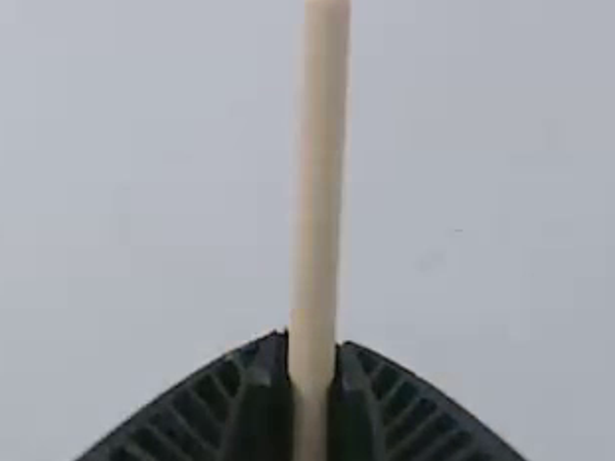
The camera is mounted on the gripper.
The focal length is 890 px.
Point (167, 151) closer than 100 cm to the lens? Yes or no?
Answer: yes
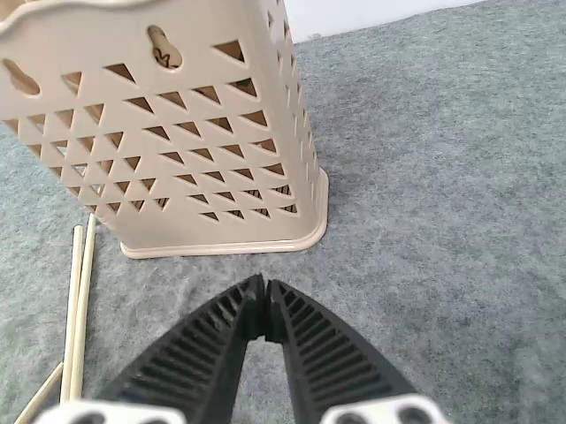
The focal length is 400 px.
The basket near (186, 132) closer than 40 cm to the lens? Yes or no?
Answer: yes
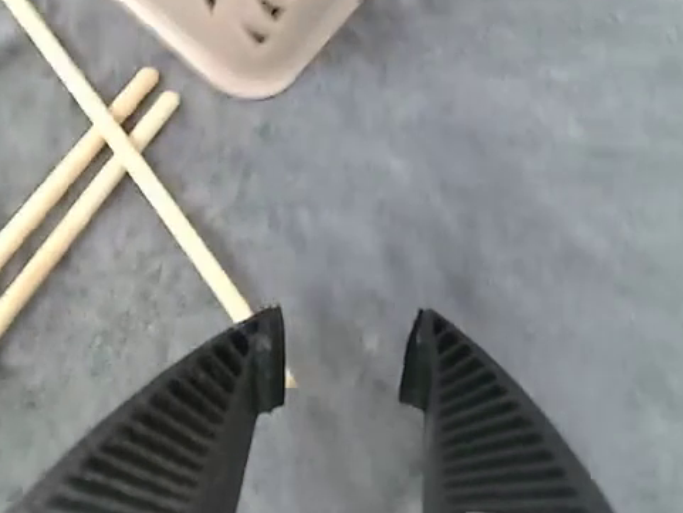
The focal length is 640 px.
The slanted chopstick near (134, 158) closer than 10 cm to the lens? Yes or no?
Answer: no
